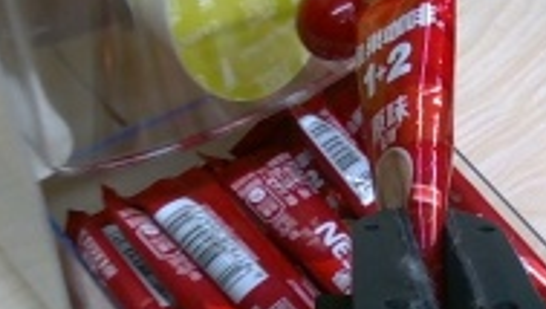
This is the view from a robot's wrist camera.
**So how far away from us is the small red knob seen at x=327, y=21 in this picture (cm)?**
It's 12.4 cm away.

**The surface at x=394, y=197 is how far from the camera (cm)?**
About 11.2 cm.

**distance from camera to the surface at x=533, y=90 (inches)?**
About 14.4 in from the camera.

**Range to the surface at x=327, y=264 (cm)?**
18.3 cm, roughly.

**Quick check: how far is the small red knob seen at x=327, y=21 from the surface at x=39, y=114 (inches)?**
Roughly 2.5 in.

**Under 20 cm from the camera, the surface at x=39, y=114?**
yes

